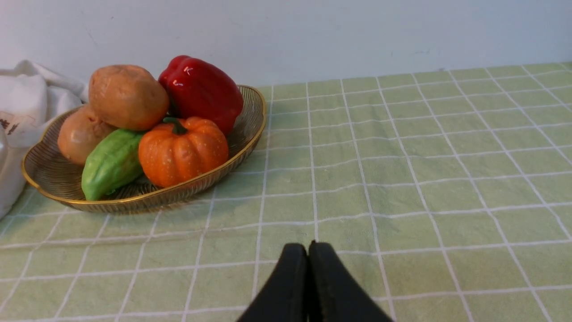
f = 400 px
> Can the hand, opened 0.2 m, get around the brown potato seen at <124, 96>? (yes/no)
Yes
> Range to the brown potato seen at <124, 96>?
0.367 m
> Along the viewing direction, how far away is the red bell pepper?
0.411 m
